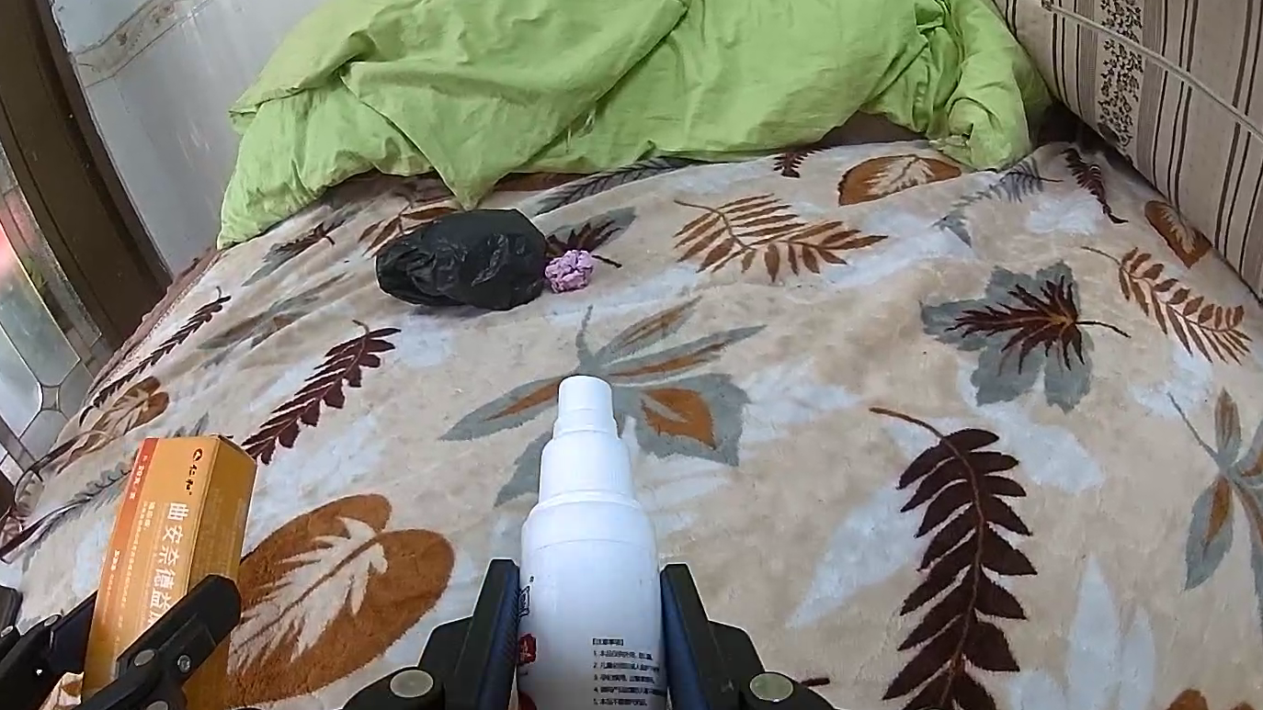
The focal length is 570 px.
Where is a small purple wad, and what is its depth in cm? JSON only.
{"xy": [572, 273], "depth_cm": 37.5}
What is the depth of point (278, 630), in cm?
21.8
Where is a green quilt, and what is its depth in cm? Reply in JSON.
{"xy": [595, 52], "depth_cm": 49.4}
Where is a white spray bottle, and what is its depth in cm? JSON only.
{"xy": [595, 622], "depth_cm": 10.3}
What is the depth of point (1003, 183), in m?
0.380
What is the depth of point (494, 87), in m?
0.495
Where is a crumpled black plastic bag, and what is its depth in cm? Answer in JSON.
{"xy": [461, 259], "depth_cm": 35.0}
